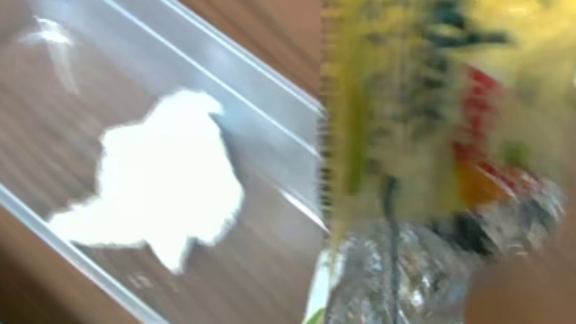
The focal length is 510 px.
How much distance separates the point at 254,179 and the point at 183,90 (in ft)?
0.241

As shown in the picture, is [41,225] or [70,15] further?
[70,15]

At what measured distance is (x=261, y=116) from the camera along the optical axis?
304 millimetres

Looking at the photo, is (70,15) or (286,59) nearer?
(70,15)

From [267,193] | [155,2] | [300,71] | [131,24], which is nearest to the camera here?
[155,2]

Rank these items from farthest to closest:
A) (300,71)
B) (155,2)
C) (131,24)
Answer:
(300,71), (131,24), (155,2)

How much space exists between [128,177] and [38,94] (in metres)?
0.089

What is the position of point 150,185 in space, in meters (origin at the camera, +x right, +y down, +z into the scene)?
(-0.089, 0.016, 0.330)

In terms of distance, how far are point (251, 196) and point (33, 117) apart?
0.155 meters

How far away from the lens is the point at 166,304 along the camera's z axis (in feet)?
0.986

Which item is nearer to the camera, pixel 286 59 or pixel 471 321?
pixel 471 321

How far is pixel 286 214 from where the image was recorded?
13.24 inches

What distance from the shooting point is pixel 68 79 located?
0.355 meters

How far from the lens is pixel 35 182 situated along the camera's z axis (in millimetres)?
320

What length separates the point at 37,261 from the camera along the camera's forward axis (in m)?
0.300

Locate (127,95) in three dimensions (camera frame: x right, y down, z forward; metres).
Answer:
(-0.111, -0.045, 0.355)

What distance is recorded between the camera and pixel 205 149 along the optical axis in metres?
0.345

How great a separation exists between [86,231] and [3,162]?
7.3 cm

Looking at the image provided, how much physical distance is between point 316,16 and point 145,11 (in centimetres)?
16.3

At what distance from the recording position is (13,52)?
1.176ft

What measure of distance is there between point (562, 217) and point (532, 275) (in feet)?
0.175

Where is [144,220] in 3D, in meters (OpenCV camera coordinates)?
(-0.091, 0.037, 0.319)

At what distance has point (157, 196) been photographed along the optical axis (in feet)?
1.074
